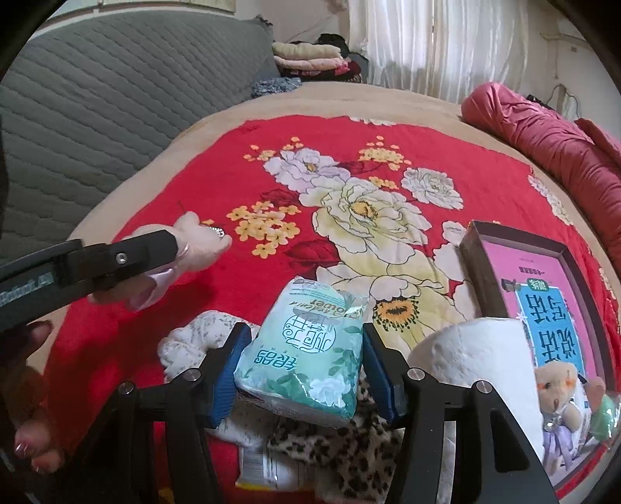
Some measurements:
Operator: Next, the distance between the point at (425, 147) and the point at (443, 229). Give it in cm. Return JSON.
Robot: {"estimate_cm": 28.5}
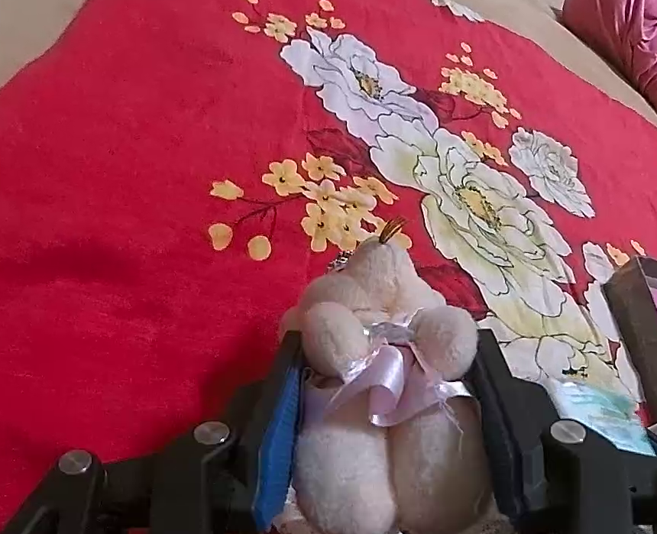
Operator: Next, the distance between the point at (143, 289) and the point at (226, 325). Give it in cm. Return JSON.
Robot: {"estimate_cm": 4.0}
